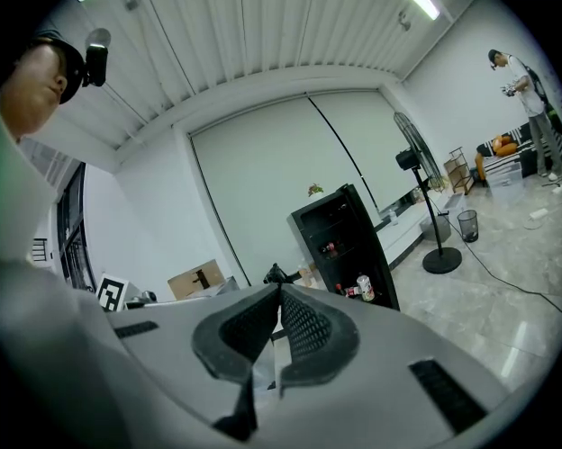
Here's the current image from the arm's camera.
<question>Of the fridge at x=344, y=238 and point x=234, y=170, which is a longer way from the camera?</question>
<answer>Probably point x=234, y=170.</answer>
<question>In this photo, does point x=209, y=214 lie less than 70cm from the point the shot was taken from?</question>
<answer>no</answer>
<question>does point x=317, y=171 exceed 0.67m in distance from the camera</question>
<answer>yes</answer>
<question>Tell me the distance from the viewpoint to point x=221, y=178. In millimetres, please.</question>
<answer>Roughly 1411mm.</answer>
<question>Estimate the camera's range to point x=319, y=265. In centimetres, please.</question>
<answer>Around 74.0cm.</answer>
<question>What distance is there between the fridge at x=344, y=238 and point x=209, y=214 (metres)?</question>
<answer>Somewhere around 1.246m.</answer>
